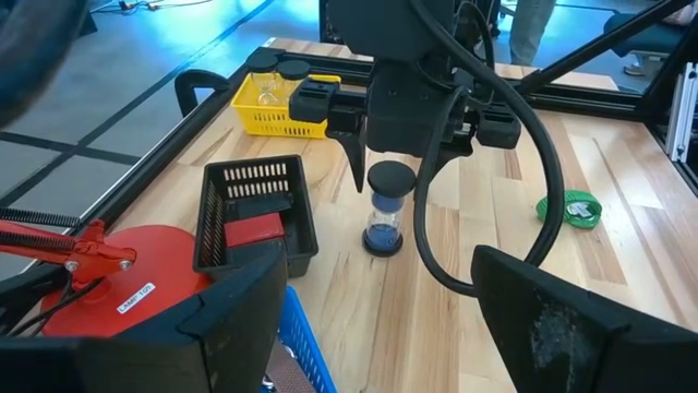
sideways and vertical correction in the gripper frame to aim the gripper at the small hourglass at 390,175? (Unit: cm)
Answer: right by 3 cm / down by 4 cm
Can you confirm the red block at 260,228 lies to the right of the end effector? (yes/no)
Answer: no
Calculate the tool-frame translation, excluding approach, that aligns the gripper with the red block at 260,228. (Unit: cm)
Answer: left by 11 cm / down by 11 cm
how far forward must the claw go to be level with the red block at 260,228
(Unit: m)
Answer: 0.26 m
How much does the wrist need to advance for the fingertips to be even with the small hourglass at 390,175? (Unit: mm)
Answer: 230 mm
